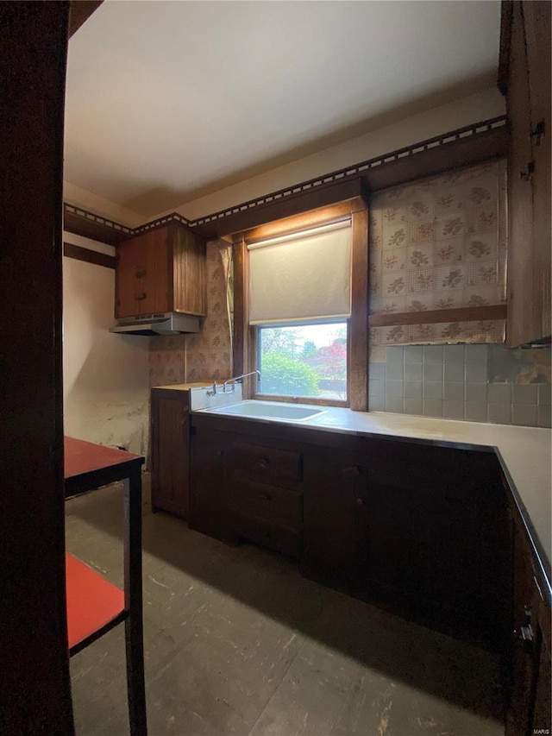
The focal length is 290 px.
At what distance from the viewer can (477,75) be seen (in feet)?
5.21

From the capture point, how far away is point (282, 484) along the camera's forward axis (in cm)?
177

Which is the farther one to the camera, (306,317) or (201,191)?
(201,191)

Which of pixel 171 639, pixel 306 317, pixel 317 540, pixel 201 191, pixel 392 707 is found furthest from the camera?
pixel 201 191

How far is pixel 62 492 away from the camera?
0.44 metres

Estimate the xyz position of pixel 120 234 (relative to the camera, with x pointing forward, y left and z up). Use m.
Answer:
(2.73, 1.45, 1.24)

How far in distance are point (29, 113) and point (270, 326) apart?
7.23 feet

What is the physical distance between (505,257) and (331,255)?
104cm

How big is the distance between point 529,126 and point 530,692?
5.22ft

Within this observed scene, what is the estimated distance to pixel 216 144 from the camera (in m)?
2.11

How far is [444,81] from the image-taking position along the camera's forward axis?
1.62 meters

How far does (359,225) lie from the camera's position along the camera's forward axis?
2.01 metres

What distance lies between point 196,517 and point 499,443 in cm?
195

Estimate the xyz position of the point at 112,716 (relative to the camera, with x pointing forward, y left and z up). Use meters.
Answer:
(1.04, 0.58, -1.24)

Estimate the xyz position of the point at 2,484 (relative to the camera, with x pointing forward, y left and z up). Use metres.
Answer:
(0.38, 0.36, -0.15)

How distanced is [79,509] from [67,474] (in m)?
2.35

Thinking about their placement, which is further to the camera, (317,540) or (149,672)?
(317,540)

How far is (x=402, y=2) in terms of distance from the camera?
1259mm

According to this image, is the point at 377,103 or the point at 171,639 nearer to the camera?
the point at 171,639

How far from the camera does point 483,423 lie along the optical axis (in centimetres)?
166

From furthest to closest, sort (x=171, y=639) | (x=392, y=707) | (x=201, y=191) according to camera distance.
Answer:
(x=201, y=191)
(x=171, y=639)
(x=392, y=707)

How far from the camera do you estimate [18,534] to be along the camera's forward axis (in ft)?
1.31

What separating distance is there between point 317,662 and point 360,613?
1.13 ft
